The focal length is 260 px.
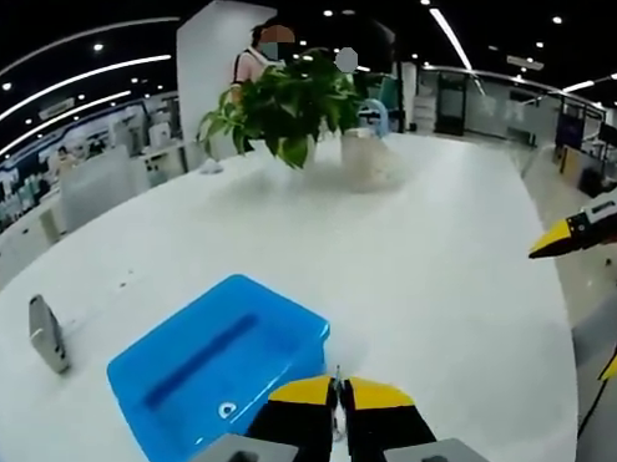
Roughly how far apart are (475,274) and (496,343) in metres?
0.117

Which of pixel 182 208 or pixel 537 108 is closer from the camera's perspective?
pixel 182 208

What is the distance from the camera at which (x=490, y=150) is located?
107.5cm

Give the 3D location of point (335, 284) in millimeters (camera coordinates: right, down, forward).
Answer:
(32, 64, 309)

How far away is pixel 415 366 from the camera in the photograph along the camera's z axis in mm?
195

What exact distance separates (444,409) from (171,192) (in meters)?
0.859

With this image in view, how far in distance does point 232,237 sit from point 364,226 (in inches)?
8.96

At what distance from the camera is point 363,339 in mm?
233

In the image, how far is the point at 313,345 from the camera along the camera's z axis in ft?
0.579

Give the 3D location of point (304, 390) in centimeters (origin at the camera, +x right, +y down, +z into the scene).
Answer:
(-0.3, 5.8, 8.4)

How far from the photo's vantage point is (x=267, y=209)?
1.753ft

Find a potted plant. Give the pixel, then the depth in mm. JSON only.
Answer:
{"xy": [292, 106], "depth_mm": 458}

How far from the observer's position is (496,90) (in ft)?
13.092

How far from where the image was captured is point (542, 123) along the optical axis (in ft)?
11.866

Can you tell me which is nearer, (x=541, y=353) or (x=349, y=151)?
(x=541, y=353)

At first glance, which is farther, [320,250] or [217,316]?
[320,250]

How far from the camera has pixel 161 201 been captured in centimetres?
69.7

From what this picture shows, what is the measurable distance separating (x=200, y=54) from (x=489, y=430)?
147.28 inches
